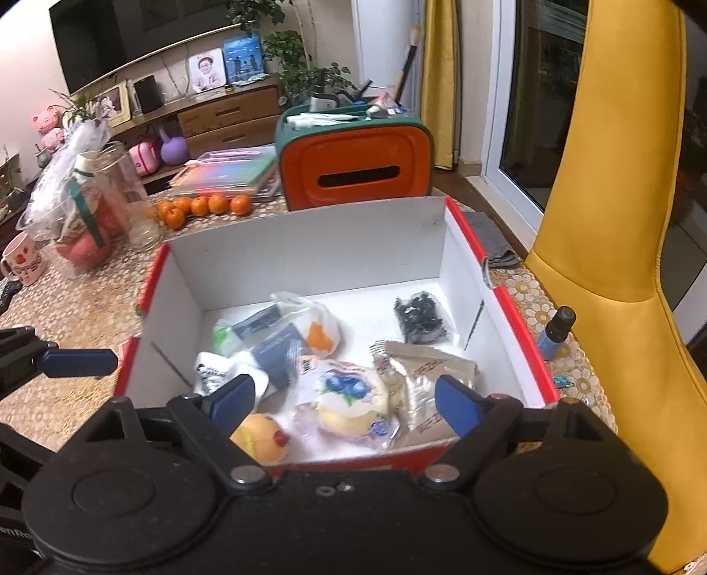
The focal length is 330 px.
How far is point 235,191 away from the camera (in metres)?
0.484

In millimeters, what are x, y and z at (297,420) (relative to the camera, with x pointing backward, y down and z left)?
(-227, 87, 36)

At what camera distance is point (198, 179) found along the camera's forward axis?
1.641 feet

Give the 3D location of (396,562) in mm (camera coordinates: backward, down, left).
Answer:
(-36, 38, -7)

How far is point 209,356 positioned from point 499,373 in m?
0.234

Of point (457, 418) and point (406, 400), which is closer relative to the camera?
point (457, 418)

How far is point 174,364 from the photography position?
10.34 inches

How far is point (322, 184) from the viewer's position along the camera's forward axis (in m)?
0.371

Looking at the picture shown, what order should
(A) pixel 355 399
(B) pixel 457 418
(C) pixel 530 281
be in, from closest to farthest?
(B) pixel 457 418 < (A) pixel 355 399 < (C) pixel 530 281

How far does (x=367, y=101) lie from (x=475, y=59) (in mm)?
1128

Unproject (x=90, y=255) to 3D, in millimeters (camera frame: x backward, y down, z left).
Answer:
(-420, -76, 425)

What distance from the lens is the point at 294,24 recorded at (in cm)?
117.6

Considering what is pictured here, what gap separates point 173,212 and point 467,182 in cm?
132.2

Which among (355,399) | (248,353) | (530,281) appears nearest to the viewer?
(355,399)

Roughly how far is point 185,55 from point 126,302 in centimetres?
172.0

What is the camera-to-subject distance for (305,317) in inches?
10.93

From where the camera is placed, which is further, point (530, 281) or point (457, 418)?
point (530, 281)

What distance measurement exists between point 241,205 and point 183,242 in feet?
0.688

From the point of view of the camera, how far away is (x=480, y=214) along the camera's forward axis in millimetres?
415

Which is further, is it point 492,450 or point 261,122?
point 261,122

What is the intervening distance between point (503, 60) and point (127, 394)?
1.495 meters

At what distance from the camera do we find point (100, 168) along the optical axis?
0.346 m

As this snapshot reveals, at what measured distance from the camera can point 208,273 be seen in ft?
1.033
